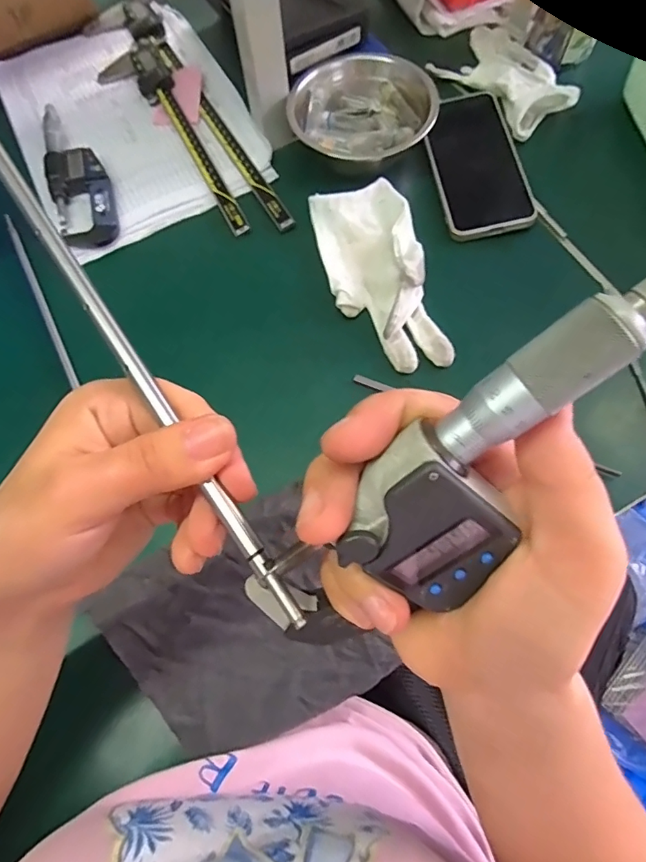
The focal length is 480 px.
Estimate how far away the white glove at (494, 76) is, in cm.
48.7
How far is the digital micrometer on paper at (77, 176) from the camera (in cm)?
47.4
